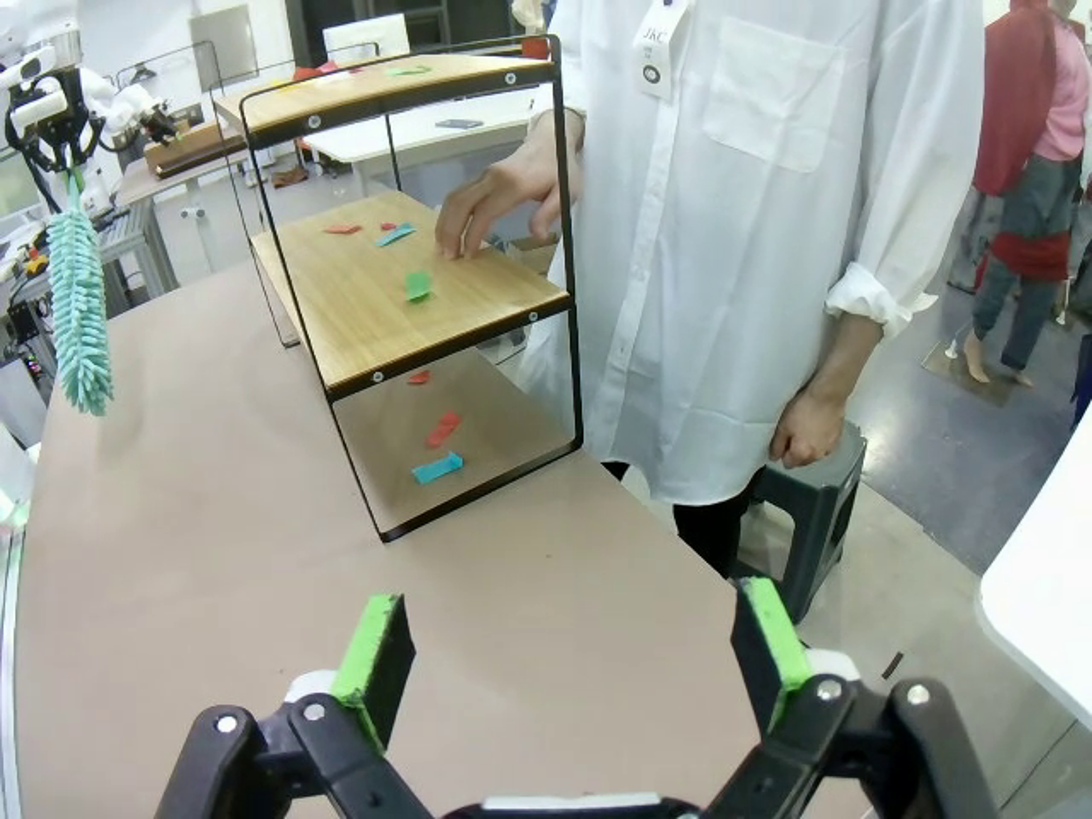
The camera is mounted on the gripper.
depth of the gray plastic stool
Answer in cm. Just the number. 111.5
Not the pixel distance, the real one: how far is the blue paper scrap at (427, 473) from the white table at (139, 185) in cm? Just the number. 214.9
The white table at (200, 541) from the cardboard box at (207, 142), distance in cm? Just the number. 212.9
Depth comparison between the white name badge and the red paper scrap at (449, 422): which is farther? red paper scrap
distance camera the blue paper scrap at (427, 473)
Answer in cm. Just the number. 56.3
